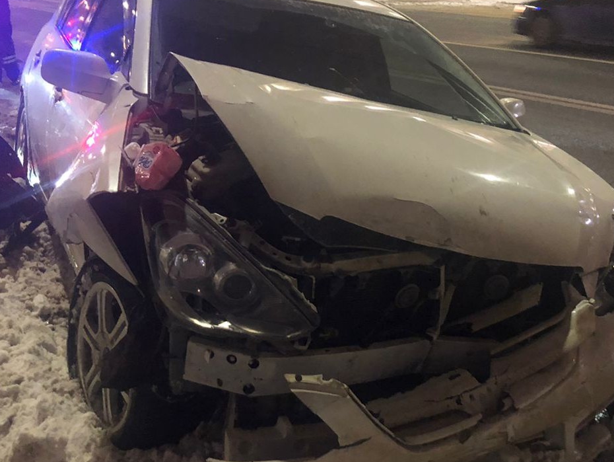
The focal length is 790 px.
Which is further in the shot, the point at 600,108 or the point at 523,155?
the point at 600,108

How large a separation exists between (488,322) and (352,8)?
2238 mm

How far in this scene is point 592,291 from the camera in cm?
265

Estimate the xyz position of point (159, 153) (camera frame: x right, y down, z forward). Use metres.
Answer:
(-0.48, -0.25, 2.56)

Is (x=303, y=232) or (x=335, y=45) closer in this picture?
(x=303, y=232)

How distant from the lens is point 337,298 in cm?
244

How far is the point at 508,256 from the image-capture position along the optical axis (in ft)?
7.96

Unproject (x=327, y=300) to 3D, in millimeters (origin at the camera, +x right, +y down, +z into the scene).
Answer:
(65, 214, 2431)

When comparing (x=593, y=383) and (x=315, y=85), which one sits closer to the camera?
(x=593, y=383)

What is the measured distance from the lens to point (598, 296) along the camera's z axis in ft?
8.70

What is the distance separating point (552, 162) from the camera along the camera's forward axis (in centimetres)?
308

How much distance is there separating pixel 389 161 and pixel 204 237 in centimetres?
64

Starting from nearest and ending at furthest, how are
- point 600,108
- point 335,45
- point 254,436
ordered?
point 254,436 < point 335,45 < point 600,108

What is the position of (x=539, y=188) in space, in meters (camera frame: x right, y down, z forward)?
(0.79, -0.14, 2.65)

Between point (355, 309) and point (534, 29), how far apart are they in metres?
14.4

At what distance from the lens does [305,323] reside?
2256mm

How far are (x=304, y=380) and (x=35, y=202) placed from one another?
2950 mm

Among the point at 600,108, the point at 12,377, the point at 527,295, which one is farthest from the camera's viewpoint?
the point at 600,108

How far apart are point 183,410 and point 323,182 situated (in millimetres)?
924

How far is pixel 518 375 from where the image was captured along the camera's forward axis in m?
2.41

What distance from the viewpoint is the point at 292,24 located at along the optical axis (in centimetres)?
394

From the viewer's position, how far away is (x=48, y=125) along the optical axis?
4.11 metres

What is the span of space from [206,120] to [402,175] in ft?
2.59
